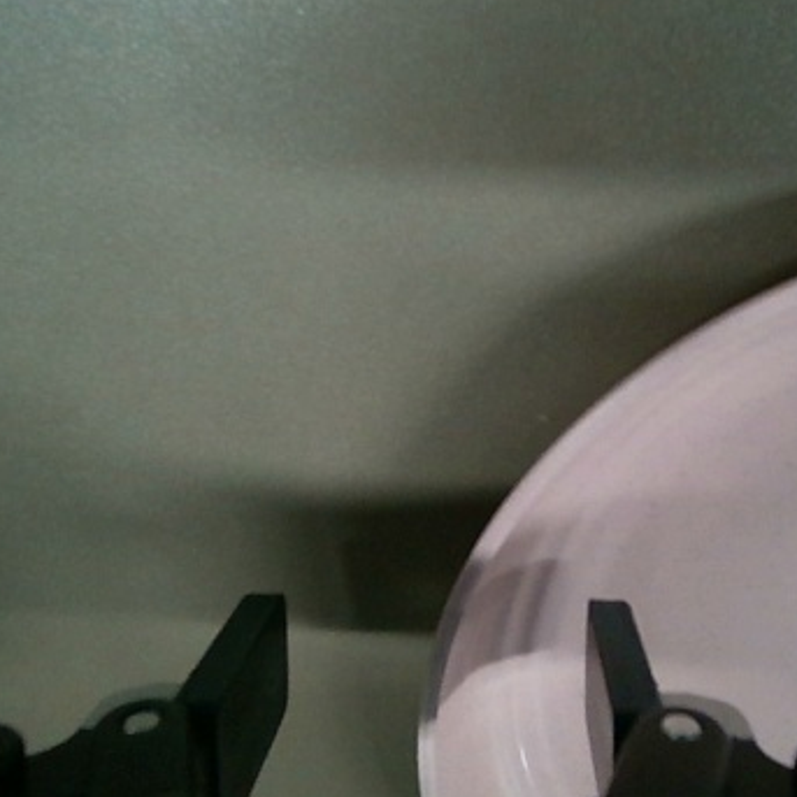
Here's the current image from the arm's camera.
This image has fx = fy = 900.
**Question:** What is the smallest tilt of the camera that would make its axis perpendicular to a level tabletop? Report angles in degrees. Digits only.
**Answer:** 25

